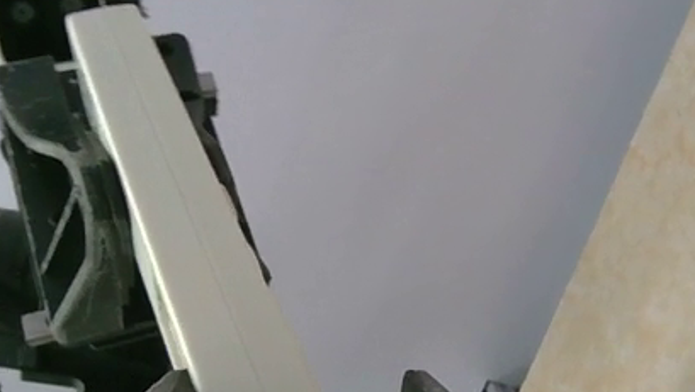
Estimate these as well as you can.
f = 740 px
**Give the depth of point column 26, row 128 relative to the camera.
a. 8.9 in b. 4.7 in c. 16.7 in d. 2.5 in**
a

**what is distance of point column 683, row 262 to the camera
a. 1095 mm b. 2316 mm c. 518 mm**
c

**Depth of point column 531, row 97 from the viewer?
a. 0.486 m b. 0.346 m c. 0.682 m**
c

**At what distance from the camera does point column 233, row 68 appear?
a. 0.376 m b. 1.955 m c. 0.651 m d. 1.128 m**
c

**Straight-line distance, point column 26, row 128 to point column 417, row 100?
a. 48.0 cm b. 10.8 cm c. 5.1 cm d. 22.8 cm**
a

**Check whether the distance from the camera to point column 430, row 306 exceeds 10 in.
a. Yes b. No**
a

